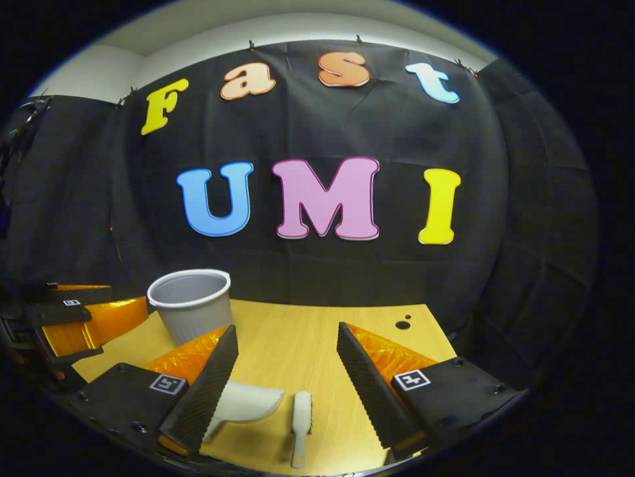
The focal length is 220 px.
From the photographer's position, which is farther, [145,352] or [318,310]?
[318,310]

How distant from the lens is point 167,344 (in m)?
0.411

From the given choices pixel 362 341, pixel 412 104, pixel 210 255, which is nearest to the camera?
pixel 362 341

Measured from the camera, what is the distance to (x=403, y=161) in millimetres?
596

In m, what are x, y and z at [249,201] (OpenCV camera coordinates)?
(-0.233, -0.146, 0.694)

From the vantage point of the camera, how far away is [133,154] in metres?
0.616

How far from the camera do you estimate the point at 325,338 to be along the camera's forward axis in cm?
53.9

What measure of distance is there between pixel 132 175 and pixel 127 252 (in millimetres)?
432

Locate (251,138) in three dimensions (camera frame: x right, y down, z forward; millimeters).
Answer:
(-214, -402, 638)

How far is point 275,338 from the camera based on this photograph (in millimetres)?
524

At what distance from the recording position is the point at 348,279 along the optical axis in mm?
715

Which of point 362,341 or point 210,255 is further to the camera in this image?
point 210,255

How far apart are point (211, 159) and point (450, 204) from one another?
0.863 m

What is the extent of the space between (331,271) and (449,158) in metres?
0.617

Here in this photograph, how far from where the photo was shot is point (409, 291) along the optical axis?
2.315 feet

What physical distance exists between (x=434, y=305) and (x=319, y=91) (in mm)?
969

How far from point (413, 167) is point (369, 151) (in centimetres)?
15.2

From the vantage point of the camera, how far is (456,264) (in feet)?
2.160

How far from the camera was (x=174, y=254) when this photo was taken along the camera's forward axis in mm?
768

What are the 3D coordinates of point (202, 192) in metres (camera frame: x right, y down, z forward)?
(-0.423, -0.202, 0.693)

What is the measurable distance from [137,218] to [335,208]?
2.846 feet

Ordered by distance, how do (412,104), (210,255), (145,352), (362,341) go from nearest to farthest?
(362,341)
(145,352)
(412,104)
(210,255)

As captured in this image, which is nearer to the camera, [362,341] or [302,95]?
[362,341]
